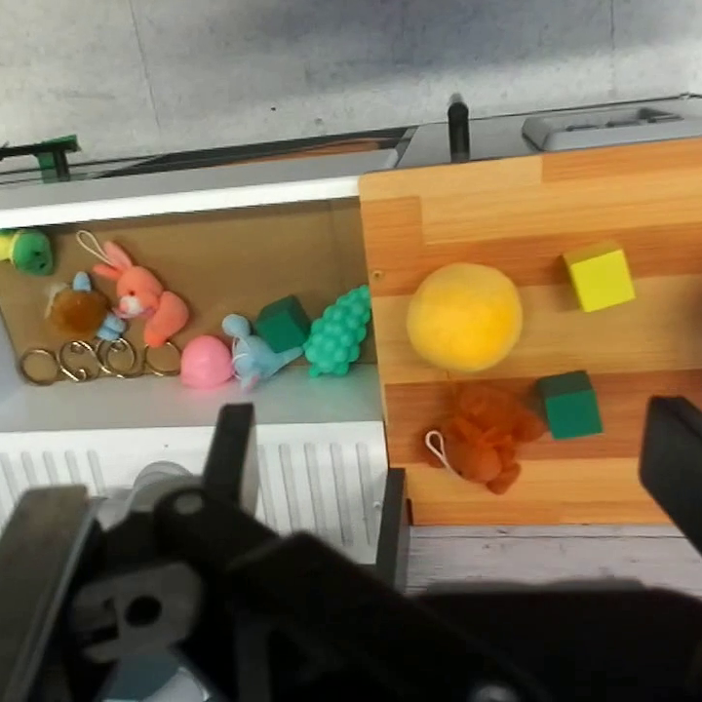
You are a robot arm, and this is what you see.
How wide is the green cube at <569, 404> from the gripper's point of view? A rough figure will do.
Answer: 33 mm
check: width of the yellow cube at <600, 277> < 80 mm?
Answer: yes
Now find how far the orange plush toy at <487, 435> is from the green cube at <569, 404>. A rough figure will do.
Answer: Just about 52 mm.
